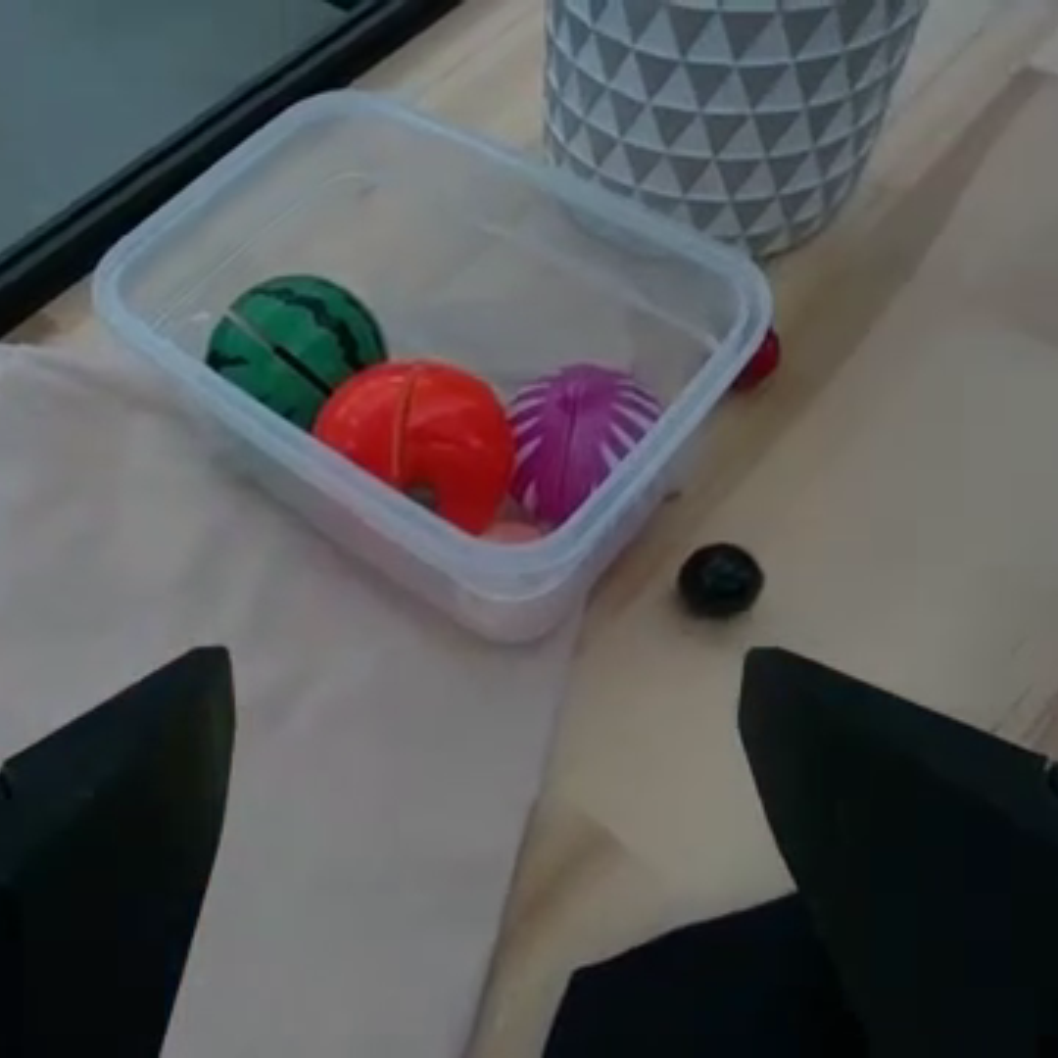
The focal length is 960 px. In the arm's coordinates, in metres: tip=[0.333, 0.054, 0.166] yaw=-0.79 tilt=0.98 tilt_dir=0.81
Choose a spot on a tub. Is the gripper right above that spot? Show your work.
Tub: at (445, 336)
Where the gripper would land: (483, 995)
Gap right in the image ~ -0.003 m
Gap up in the image ~ 0.231 m
Image right, in the arm's axes = (cos(yaw), sin(yaw)) = (cos(-0.79), sin(-0.79)) = (0.704, -0.710)
Image up, in the arm's axes = (-sin(yaw), cos(yaw)) = (0.710, 0.704)
Move = gap right * image right + gap up * image up = -0.003 * (0.704, -0.710) + 0.231 * (0.710, 0.704) = (0.162, 0.165) m
Goal = tip + move = (0.333, 0.054) + (0.162, 0.165) = (0.495, 0.219) m
Length of the move = sqrt(0.162**2 + 0.165**2) = 0.231 m
Lined up (within 0.02 m)? 0.231 >= 0.02, so no
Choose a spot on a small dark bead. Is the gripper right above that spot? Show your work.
Small dark bead: at (724, 577)
Where the gripper would land: (483, 995)
Gap right in the image ~ 0.079 m
Gap up in the image ~ 0.111 m
Image right, in the arm's axes = (cos(yaw), sin(yaw)) = (cos(-0.79), sin(-0.79)) = (0.704, -0.710)
Image up, in the arm's axes = (-sin(yaw), cos(yaw)) = (0.710, 0.704)
Move = gap right * image right + gap up * image up = 0.079 * (0.704, -0.710) + 0.111 * (0.710, 0.704) = (0.134, 0.022) m
Goal = tip + move = (0.333, 0.054) + (0.134, 0.022) = (0.467, 0.076) m
Length of the move = sqrt(0.134**2 + 0.022**2) = 0.136 m
Lined up (within 0.02 m)? 0.136 >= 0.02, so no
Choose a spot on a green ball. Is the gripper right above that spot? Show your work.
Green ball: at (292, 348)
Where the gripper would land: (483, 995)
Gap right in the image ~ -0.051 m
Gap up in the image ~ 0.173 m
Image right, in the arm's axes = (cos(yaw), sin(yaw)) = (cos(-0.79), sin(-0.79)) = (0.704, -0.710)
Image up, in the arm's axes = (-sin(yaw), cos(yaw)) = (0.710, 0.704)
Move = gap right * image right + gap up * image up = -0.051 * (0.704, -0.710) + 0.173 * (0.710, 0.704) = (0.087, 0.158) m
Goal = tip + move = (0.333, 0.054) + (0.087, 0.158) = (0.420, 0.212) m
Length of the move = sqrt(0.087**2 + 0.158**2) = 0.180 m
Lined up (within 0.02 m)? 0.180 >= 0.02, so no
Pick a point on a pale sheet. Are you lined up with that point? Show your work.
Pale sheet: at (312, 706)
Where the gripper would land: (483, 995)
Gap right in the image ~ -0.048 m
Gap up in the image ~ 0.081 m
Image right, in the arm's axes = (cos(yaw), sin(yaw)) = (cos(-0.79), sin(-0.79)) = (0.704, -0.710)
Image up, in the arm's axes = (-sin(yaw), cos(yaw)) = (0.710, 0.704)
Move = gap right * image right + gap up * image up = -0.048 * (0.704, -0.710) + 0.081 * (0.710, 0.704) = (0.024, 0.091) m
Goal = tip + move = (0.333, 0.054) + (0.024, 0.091) = (0.357, 0.145) m
Length of the move = sqrt(0.024**2 + 0.091**2) = 0.094 m
Lined up (within 0.02 m)? 0.094 >= 0.02, so no
